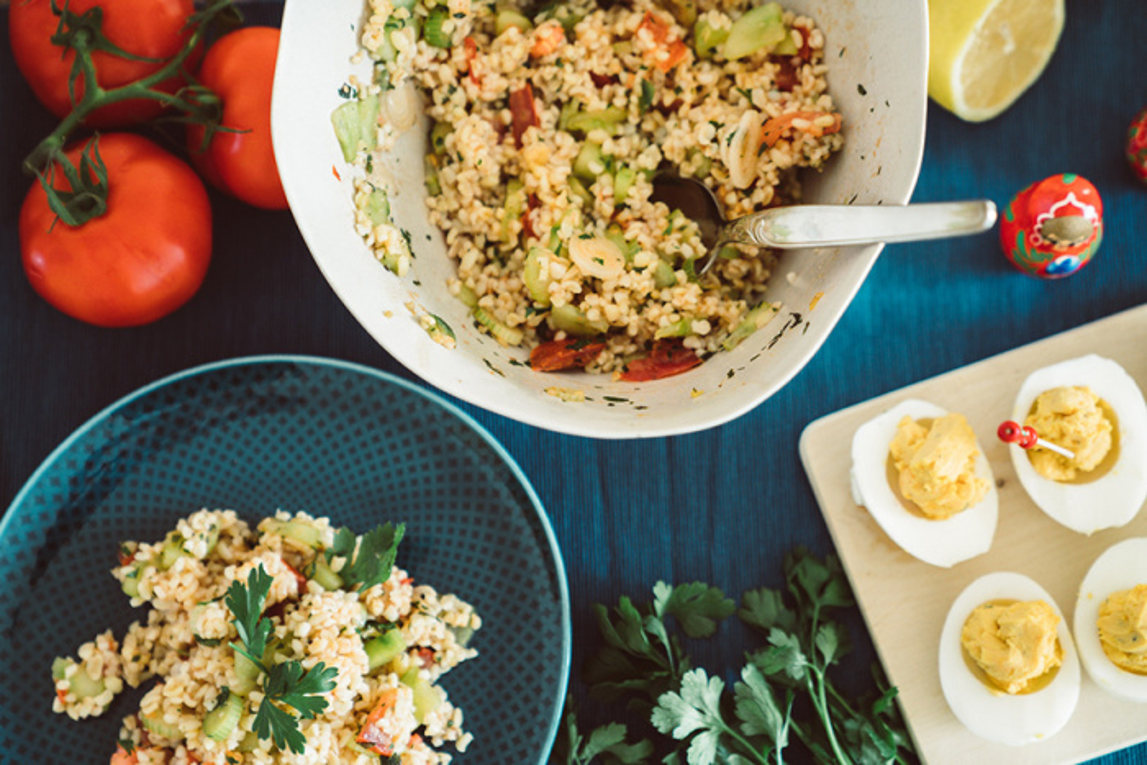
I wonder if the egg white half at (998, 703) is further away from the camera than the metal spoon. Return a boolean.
true
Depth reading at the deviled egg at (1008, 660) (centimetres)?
45.8cm
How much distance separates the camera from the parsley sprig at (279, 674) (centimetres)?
42.0cm
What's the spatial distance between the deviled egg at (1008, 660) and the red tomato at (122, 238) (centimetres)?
33.7cm
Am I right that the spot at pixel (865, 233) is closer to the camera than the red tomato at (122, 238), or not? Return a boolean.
true
